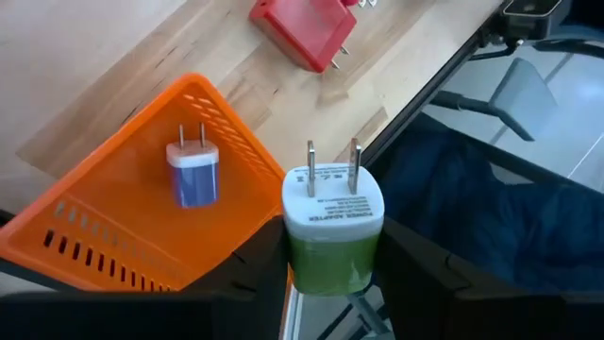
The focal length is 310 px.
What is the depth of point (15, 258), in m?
0.126
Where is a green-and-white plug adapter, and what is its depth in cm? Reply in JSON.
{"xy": [332, 229], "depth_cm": 8.1}
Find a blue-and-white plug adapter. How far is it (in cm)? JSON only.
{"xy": [193, 174], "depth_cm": 17.7}
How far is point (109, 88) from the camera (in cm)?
16.9
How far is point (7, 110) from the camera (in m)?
0.151
